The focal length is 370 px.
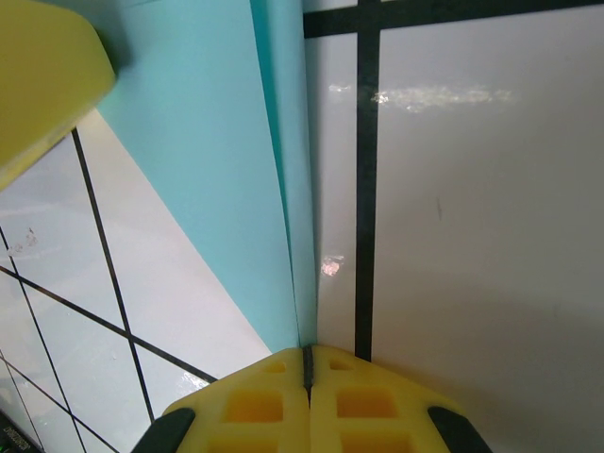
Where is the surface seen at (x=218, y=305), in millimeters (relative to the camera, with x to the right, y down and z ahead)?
(-24, 22, 107)

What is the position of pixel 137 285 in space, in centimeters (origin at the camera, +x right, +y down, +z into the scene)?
(-5.7, 1.9, 13.0)

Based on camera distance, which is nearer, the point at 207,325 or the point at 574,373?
the point at 574,373

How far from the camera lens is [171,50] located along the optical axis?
0.081 m

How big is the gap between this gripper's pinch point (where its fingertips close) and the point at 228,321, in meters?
0.028

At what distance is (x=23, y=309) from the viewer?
8.43 inches

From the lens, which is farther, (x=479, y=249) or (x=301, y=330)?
(x=301, y=330)

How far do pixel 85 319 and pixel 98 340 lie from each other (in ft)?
0.037

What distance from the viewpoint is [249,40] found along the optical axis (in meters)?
0.069

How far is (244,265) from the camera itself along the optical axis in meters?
0.094

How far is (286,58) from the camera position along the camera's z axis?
2.60 inches

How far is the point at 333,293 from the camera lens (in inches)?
3.23

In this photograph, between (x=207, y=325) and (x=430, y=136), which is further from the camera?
(x=207, y=325)

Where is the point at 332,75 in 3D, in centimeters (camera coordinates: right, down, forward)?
(0.5, -2.7, 6.5)

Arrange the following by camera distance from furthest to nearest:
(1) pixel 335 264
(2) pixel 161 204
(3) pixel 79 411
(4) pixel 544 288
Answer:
(3) pixel 79 411 → (2) pixel 161 204 → (1) pixel 335 264 → (4) pixel 544 288

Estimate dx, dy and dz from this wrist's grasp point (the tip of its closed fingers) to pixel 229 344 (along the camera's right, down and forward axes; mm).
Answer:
(-24, 0, 18)

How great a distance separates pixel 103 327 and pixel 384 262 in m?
0.138

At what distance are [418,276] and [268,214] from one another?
1.35 inches

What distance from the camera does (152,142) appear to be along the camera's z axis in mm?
97

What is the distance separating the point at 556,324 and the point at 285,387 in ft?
0.155

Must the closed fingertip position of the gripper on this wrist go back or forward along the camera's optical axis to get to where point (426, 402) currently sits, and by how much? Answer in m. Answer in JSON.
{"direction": "back", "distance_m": 0.029}

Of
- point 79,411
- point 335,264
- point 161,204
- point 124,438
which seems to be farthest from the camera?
point 79,411

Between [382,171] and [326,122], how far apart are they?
1.4 cm

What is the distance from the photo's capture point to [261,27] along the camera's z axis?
66 mm

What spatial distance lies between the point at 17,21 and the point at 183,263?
6.6cm

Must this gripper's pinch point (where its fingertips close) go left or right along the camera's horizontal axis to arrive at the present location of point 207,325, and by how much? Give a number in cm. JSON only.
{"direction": "left", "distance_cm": 3.1}

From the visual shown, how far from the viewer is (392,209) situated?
68mm
